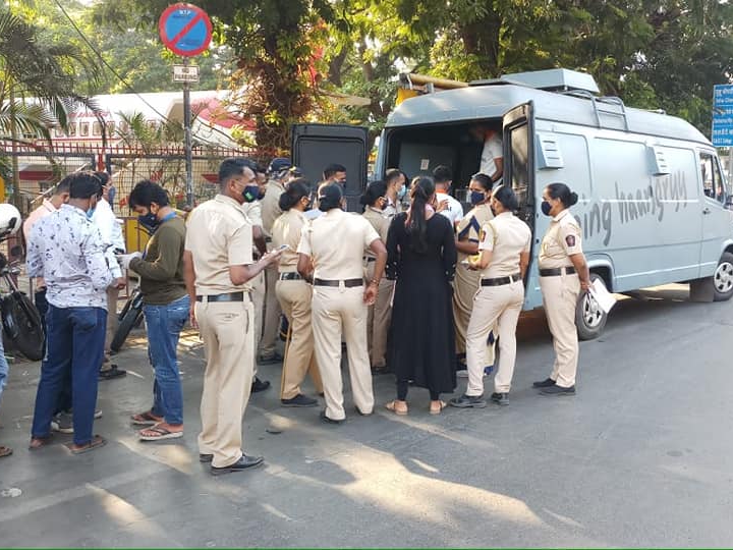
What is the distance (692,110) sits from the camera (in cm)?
1608

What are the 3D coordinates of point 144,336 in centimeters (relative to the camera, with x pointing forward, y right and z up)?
(871, -242, -67)

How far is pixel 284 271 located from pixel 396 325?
3.45 feet

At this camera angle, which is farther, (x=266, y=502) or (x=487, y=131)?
(x=487, y=131)

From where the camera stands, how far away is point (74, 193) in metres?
4.91

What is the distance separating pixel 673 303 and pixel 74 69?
8.80 metres

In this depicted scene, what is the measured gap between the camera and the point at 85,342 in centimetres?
499

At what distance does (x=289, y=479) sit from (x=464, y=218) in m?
2.87

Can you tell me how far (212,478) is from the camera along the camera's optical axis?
15.1 ft

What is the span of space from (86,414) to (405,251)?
7.99 ft

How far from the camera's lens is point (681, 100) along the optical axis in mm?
16611

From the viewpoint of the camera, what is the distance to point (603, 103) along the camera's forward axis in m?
8.57

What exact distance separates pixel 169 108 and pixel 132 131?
22.0 feet

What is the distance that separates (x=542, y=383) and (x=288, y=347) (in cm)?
213

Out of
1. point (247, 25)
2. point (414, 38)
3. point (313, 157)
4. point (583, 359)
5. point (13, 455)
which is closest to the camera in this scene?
point (13, 455)

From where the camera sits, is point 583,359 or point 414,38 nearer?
point 583,359

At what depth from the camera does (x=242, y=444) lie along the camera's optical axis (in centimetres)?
524

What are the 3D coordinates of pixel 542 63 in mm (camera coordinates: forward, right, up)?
(12997, 2913, 3502)

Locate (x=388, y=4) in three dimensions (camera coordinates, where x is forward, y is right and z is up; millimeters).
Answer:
(12832, 358, 4393)

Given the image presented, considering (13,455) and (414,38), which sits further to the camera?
(414,38)

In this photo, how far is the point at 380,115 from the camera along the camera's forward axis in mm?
19376

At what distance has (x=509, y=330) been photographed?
20.1 ft

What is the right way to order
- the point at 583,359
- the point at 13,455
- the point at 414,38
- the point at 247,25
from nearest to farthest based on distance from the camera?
1. the point at 13,455
2. the point at 583,359
3. the point at 247,25
4. the point at 414,38
